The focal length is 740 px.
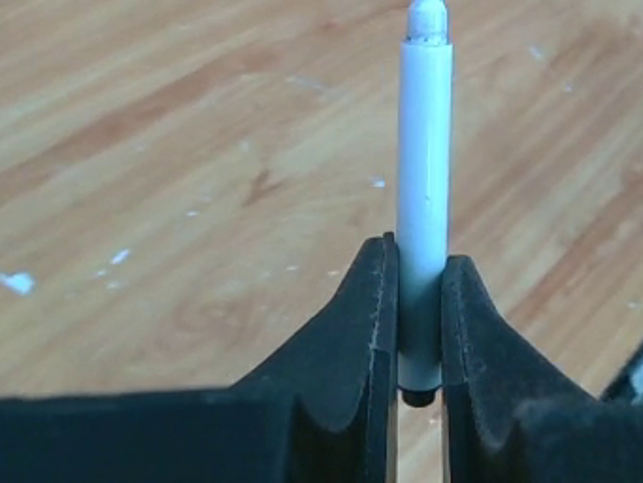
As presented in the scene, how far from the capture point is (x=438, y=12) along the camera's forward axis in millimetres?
117

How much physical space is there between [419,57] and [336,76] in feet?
0.990

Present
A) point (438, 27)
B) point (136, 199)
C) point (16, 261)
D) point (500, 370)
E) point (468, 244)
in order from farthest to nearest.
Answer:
point (468, 244)
point (136, 199)
point (16, 261)
point (438, 27)
point (500, 370)

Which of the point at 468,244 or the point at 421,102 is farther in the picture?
the point at 468,244

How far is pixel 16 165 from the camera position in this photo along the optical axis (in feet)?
1.138

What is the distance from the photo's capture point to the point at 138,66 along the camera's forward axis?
379 millimetres

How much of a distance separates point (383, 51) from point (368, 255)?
31.7cm

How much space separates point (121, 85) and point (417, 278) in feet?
0.934

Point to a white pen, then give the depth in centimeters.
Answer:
(421, 148), 12.4 centimeters

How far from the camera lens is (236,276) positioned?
1.188ft

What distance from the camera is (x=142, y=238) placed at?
35.4cm

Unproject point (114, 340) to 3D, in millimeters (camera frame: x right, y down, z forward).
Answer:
(-88, 42, 337)

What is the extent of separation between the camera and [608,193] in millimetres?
450

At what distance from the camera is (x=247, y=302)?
14.16 inches

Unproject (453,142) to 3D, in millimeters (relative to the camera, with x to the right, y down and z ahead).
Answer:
(79, -60, 436)

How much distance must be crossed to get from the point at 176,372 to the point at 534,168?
0.238 m

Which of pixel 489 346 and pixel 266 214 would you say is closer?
pixel 489 346

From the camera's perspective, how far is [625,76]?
1.604 feet
